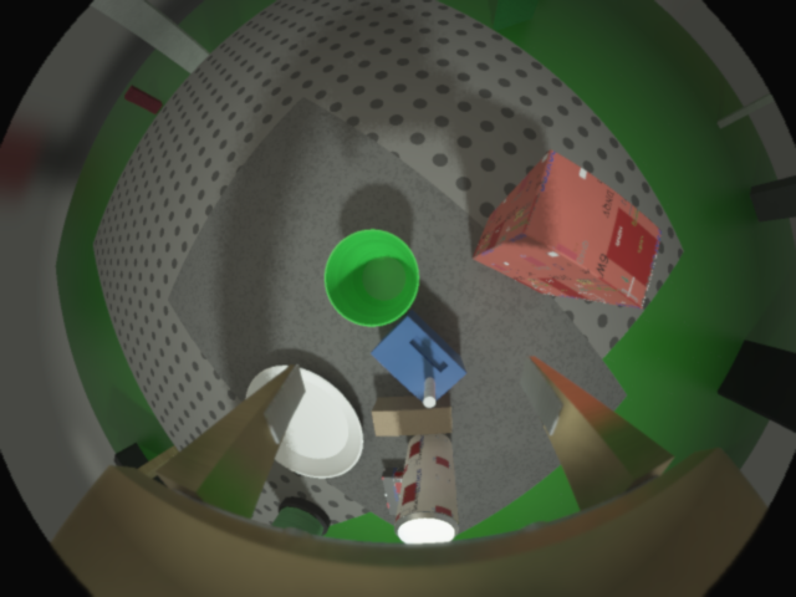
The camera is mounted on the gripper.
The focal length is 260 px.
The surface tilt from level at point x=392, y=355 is 0°.
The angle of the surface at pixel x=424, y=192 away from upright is 90°.
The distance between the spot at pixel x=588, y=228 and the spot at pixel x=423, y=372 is 6.9 in.
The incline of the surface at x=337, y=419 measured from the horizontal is 1°.
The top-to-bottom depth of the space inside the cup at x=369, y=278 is 2.5 in.
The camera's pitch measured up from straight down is 8°.
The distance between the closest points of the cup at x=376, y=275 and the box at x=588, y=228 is 2.1 in.
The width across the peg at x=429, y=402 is 0.4 in.
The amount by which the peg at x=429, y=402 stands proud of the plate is 1.6 in.
